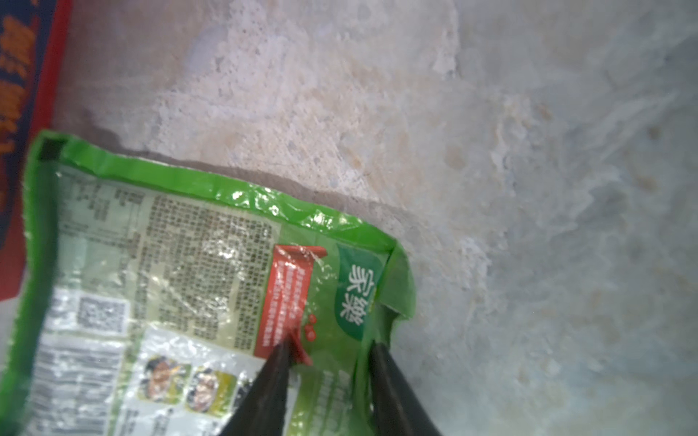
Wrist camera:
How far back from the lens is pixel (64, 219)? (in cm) about 8.3 cm
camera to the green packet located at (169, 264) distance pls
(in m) about 0.084 m
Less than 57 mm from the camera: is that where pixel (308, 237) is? no
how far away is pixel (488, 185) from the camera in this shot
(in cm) about 9.1 cm
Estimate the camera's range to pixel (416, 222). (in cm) about 9.3 cm
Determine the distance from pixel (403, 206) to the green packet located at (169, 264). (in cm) about 8.5 cm
